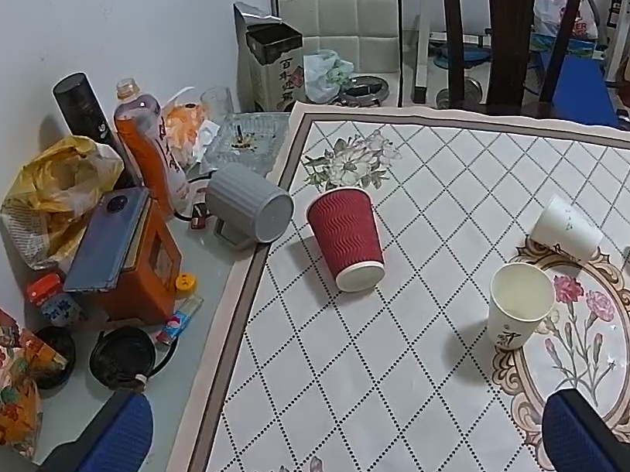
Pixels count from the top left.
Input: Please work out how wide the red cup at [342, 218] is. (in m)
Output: About 0.073 m
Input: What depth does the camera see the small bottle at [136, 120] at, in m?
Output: About 0.576 m
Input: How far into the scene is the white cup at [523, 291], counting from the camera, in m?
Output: About 0.480 m
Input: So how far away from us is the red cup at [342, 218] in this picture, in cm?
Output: About 57.8 cm
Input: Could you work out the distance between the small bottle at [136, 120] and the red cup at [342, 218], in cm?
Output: About 30.7 cm
